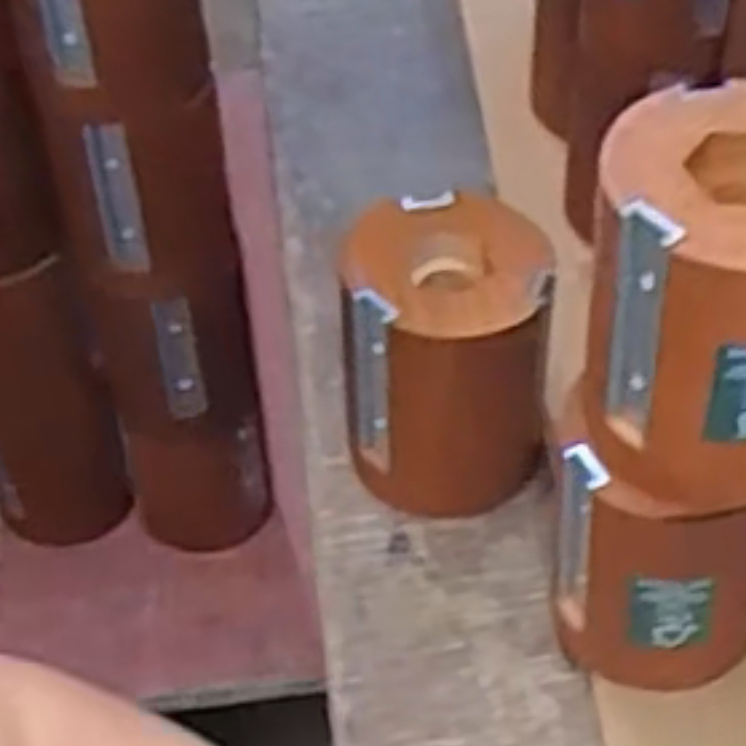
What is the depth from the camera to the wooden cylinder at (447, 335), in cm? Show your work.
Edges: (449, 191), (449, 518)
Physical span across the view ~ 12.7 cm
Span in the image = 518 - 191 = 327 px
Focal length ~ 1500 px
Distance = focal length * physical span / span in the image = 1500 * 12.7 / 327 = 58.3 cm
